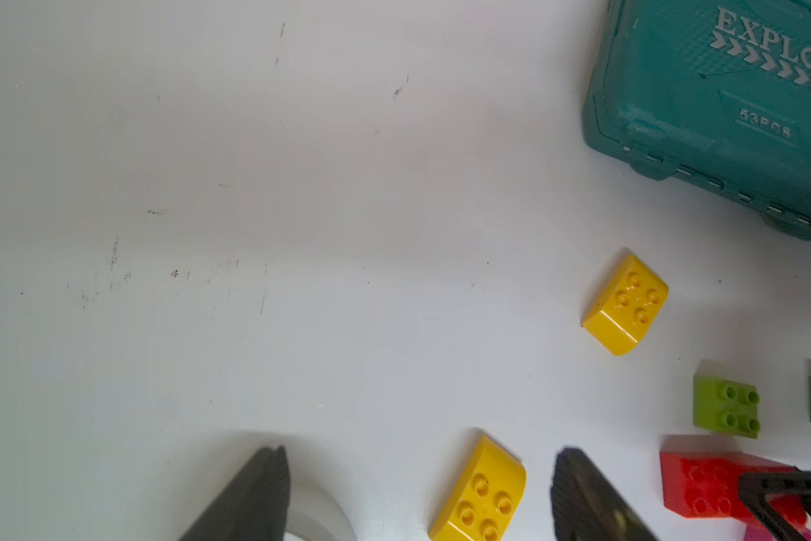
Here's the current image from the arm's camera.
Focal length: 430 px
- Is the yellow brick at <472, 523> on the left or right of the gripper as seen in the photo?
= right
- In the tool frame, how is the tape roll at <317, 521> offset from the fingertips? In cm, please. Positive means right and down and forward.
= -5.2, 12.9, 6.6
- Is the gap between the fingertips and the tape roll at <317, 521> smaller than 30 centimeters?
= yes
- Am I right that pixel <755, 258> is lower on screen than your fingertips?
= no
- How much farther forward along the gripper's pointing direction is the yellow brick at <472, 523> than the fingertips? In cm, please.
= 8.3
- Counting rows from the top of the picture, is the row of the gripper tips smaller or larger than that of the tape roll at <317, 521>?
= smaller
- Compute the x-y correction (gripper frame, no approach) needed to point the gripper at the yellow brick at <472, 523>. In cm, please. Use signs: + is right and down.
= 2.8, 16.0
